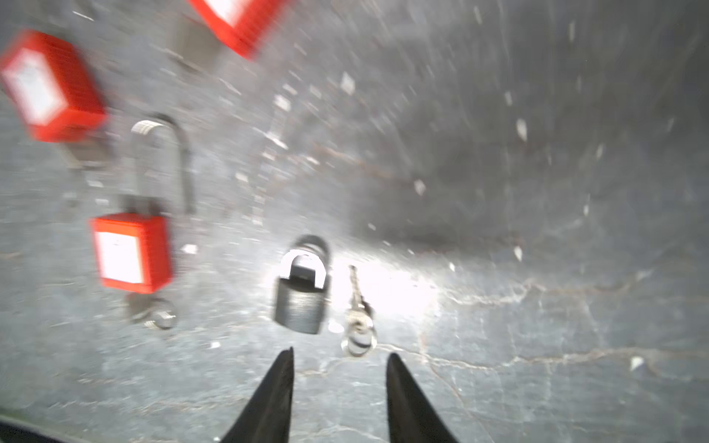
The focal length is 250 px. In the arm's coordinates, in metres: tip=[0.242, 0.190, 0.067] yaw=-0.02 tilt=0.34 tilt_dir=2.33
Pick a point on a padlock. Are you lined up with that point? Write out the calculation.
Padlock: at (304, 280)
Where the gripper would land: (360, 287)
Offset right in the image ≈ -0.034 m
Offset up in the image ≈ 0.002 m
Image right, in the arm's axes = (cos(yaw), sin(yaw)) = (cos(-0.02), sin(-0.02)) = (1.000, -0.020)
Image up, in the arm's axes = (-sin(yaw), cos(yaw)) = (0.020, 1.000)
Move = offset right * image right + offset up * image up = -0.034 * (1.000, -0.020) + 0.002 * (0.020, 1.000) = (-0.034, 0.003) m
New position = tip + move = (0.242, 0.190) + (-0.034, 0.003) = (0.208, 0.193) m
Length of the move = sqrt((-0.034)^2 + 0.003^2) = 0.034 m
Lined up (within 0.02 m)? 0.034 >= 0.02, so no
